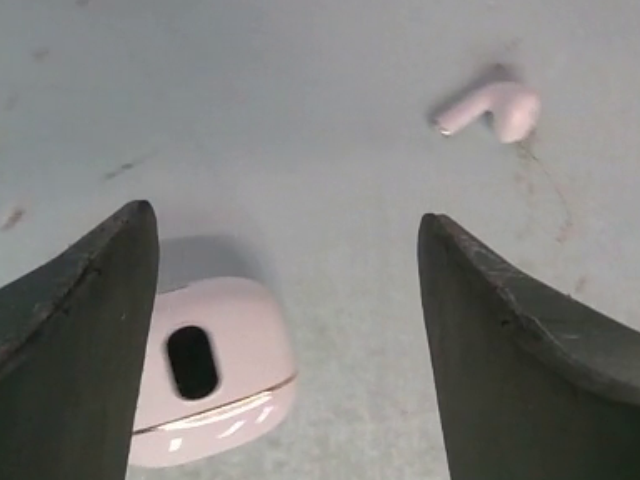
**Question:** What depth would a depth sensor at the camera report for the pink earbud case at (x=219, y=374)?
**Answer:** about 7 inches

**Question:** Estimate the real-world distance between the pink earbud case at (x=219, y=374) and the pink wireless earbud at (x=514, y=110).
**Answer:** about 4 inches

